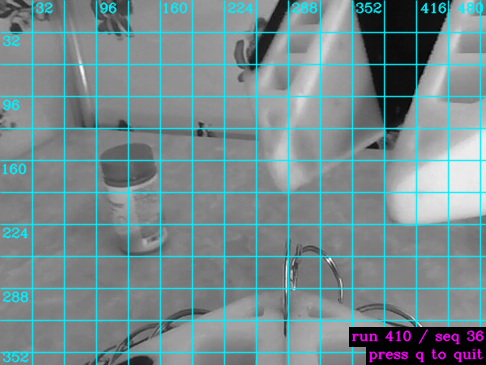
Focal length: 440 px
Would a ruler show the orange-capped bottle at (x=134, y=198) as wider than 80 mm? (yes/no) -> No.
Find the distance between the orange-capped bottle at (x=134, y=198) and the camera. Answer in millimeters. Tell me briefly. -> Roughly 428 mm from the viewpoint.
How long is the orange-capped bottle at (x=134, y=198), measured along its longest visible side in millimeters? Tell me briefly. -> Best guess, 115 mm.
